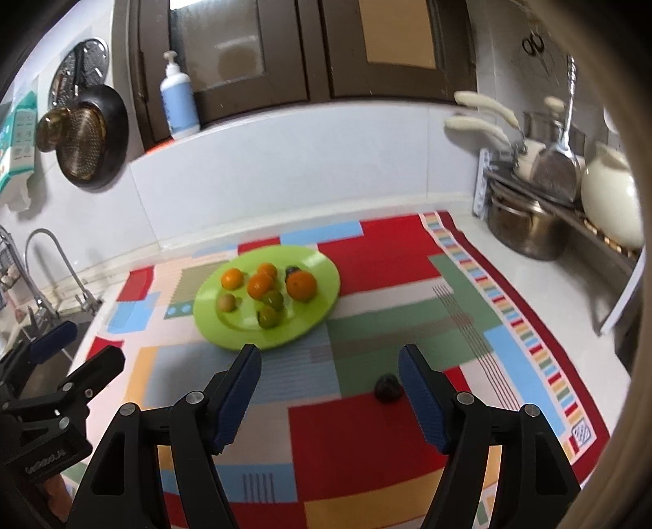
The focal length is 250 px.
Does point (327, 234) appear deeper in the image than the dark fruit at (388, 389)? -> yep
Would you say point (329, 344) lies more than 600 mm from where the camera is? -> nope
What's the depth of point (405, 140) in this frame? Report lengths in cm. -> About 40.6 cm from the camera.
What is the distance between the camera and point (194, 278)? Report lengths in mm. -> 418 mm.
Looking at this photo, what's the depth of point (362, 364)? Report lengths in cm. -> I'd say 25.9 cm.
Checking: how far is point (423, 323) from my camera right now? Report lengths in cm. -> Close to 29.3 cm.
